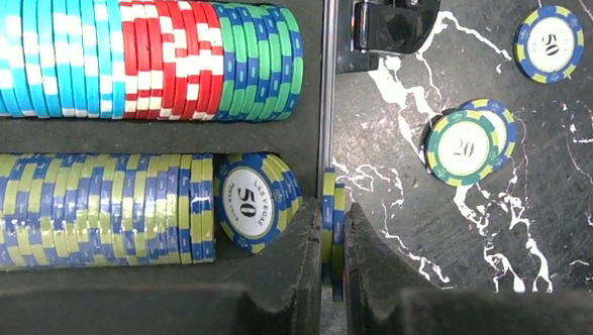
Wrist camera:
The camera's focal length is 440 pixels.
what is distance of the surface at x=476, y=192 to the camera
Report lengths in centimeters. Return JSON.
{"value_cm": 22.8}
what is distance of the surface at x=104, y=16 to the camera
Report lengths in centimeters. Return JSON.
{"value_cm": 13.2}
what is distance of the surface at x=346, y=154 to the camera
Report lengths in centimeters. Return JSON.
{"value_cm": 21.6}
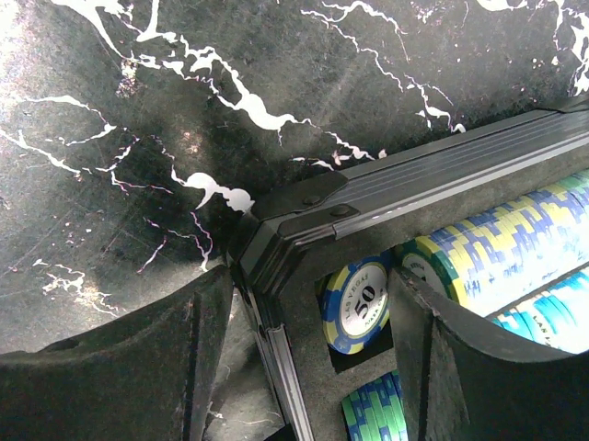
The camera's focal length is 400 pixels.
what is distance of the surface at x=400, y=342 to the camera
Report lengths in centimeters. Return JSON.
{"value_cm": 11.7}
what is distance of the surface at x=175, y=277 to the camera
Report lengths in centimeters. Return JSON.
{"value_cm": 15.8}
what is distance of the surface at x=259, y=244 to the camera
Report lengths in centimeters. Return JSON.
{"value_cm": 12.6}
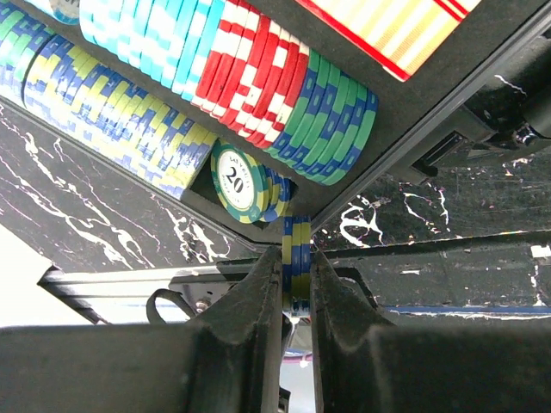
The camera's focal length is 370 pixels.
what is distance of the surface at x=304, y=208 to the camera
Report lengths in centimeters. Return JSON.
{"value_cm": 16.0}
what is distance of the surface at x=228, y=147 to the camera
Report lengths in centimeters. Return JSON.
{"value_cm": 15.0}
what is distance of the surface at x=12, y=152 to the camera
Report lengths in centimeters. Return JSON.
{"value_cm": 30.0}
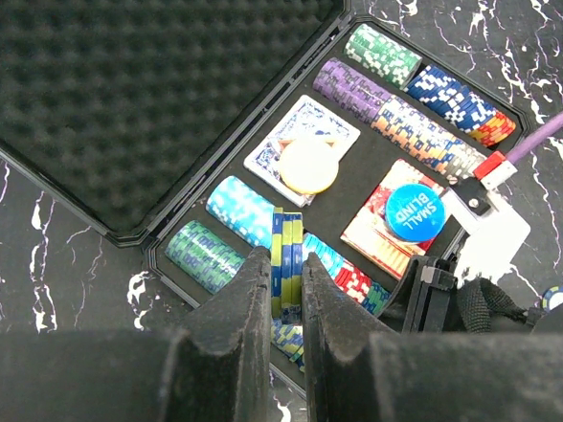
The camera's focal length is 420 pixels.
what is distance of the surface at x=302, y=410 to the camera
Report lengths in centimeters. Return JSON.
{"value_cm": 36.3}
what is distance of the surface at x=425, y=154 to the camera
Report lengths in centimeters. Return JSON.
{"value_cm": 36.7}
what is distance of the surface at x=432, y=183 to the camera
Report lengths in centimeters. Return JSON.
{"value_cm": 35.7}
